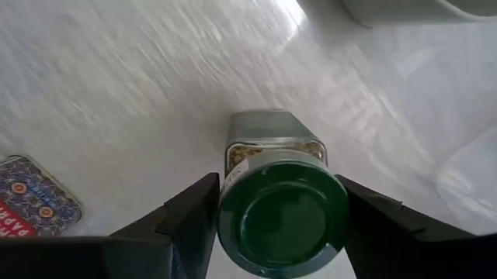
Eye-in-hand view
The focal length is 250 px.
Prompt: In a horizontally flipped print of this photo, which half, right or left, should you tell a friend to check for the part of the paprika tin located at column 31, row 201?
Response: right

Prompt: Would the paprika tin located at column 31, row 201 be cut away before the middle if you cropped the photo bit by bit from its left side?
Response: yes

